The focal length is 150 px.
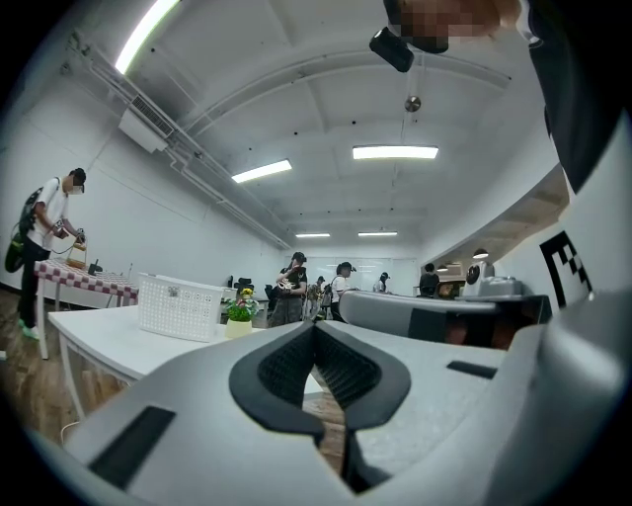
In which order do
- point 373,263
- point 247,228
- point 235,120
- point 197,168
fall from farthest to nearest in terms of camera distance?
point 373,263 > point 247,228 > point 197,168 > point 235,120

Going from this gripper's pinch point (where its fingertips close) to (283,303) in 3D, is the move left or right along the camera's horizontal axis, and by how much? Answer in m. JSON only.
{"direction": "left", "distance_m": 0.447}

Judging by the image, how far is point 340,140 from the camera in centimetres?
241.1

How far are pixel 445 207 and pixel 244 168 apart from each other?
210.77 inches

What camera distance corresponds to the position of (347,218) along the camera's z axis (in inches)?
196.34

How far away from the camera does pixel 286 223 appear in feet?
19.151

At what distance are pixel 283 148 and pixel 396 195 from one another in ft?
10.448

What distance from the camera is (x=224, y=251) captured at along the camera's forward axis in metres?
3.645

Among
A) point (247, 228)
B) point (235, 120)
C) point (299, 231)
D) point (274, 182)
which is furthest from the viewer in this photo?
point (299, 231)

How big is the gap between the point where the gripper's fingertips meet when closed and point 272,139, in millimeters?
3293

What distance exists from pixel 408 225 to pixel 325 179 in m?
3.764

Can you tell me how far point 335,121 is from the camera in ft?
6.657

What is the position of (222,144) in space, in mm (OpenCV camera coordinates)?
(-1913, -2185, 2427)

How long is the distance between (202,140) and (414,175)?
4.750 m

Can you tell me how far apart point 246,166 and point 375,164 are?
9.776ft

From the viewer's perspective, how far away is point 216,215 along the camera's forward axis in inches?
132.20

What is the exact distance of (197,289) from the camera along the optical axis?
0.455 m

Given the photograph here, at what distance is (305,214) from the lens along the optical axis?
17.548 ft

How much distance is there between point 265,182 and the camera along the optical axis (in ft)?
12.117

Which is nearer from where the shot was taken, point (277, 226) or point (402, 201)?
point (402, 201)

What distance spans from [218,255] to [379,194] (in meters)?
4.637

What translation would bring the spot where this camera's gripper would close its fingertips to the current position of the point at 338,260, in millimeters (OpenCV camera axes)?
(880, 350, 5499)

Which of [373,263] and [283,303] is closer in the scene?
[283,303]

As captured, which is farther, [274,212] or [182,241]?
[274,212]

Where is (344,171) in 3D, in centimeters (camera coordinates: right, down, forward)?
(68.1, -182.7, 320.7)

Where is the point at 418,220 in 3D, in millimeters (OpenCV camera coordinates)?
(3663, -1028, 4629)

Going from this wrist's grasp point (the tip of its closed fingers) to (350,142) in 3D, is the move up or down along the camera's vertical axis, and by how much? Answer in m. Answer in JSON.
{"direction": "up", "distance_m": 2.086}
